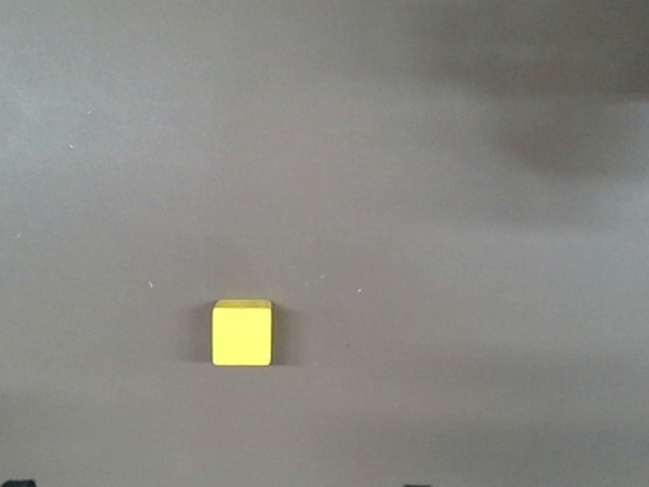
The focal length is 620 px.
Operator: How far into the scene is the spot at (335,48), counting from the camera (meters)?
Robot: 0.558 m or so.
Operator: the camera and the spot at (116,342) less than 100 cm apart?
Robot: yes
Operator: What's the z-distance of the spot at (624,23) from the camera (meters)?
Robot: 0.574 m from the camera.
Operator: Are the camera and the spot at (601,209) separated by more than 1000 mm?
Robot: no
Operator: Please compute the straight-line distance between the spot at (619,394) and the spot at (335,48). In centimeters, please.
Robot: 41.5 cm
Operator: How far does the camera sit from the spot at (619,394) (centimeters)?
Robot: The camera is 60.1 cm from the spot at (619,394).
